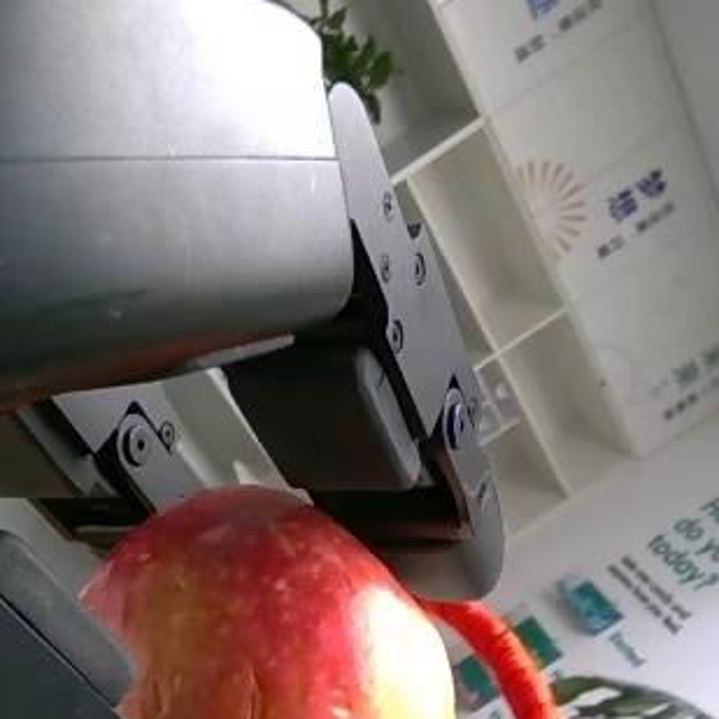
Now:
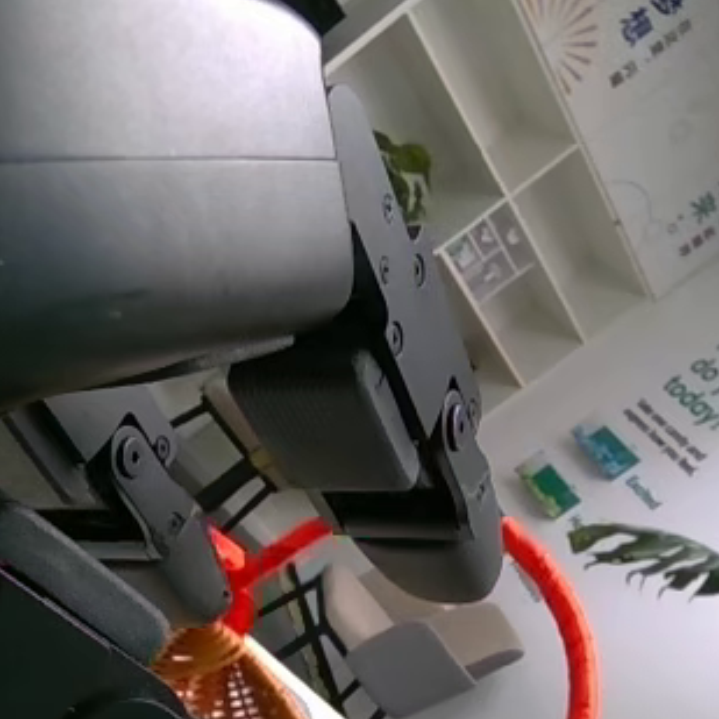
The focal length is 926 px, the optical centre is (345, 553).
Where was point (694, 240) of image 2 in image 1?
[678, 405]
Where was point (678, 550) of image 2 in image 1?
[664, 708]
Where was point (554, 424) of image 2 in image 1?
[538, 577]
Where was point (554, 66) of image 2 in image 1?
[545, 235]
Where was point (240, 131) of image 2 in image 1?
moved
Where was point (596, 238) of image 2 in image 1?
[583, 398]
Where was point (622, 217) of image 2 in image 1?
[608, 379]
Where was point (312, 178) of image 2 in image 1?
moved
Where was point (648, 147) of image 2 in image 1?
[633, 315]
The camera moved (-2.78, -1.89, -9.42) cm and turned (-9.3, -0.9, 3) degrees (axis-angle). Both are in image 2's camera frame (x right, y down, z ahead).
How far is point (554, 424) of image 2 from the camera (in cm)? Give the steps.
Match in image 1: (538, 577)
Lens distortion: small
Corrected for the turn = (538, 577) rotated by (9.3, 0.9, -3) degrees = (552, 415)
Parallax in y = 415 − 424 = -9 px, too small to triangulate
Estimated depth ≈ 391.9 cm
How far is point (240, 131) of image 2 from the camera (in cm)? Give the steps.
Match in image 1: it moved, so can't triangulate
Estimated depth ≈ 8.0 cm
